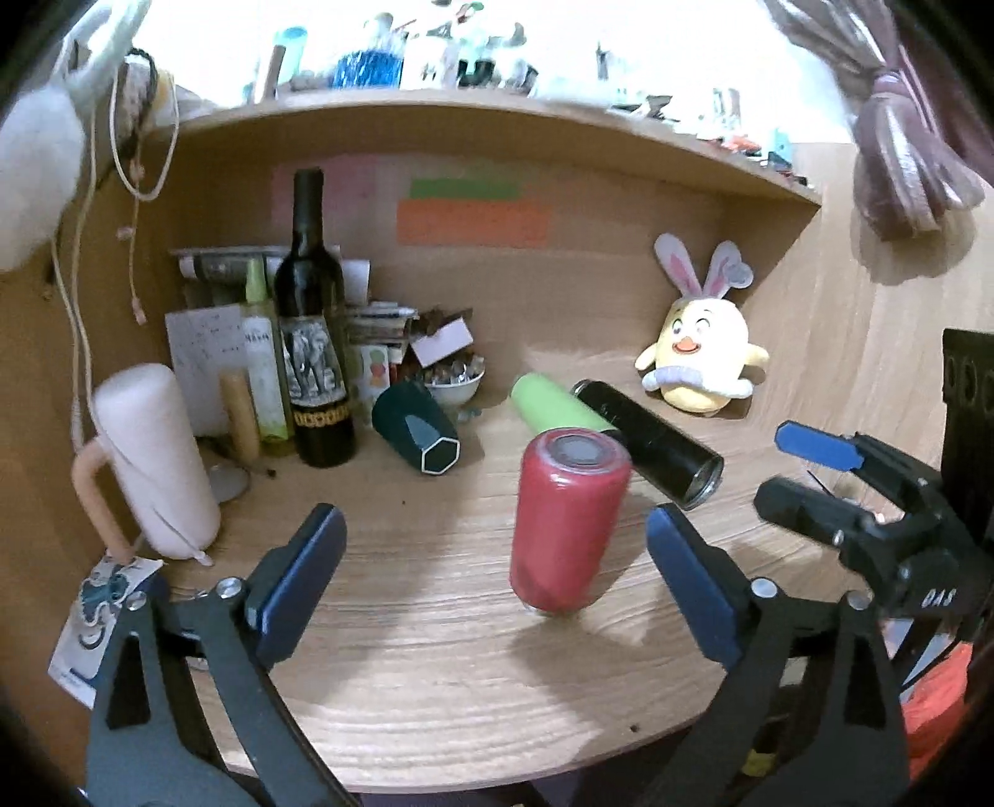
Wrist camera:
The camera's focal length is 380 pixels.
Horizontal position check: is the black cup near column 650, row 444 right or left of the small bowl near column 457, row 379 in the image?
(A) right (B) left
(A) right
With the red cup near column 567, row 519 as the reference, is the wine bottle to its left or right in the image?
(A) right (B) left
(B) left
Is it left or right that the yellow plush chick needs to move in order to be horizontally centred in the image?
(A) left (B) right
(A) left
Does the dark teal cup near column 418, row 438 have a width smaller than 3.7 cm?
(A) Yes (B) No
(B) No
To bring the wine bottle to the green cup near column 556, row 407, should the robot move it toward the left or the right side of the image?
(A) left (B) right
(B) right
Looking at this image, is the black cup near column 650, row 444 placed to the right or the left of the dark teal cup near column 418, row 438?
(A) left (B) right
(B) right
